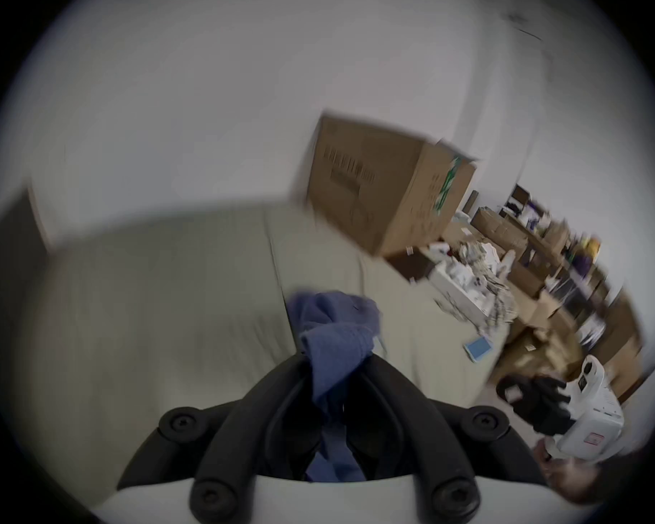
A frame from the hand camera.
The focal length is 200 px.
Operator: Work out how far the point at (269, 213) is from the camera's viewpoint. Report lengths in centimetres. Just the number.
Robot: 88.1
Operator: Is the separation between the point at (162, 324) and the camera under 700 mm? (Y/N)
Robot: Y.
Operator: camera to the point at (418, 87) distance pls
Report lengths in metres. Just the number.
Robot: 0.980
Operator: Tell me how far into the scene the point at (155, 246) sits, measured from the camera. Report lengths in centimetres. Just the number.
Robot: 55.5
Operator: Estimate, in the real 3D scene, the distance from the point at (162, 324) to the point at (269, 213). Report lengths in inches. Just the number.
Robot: 25.3
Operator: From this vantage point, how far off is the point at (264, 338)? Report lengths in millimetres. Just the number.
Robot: 430
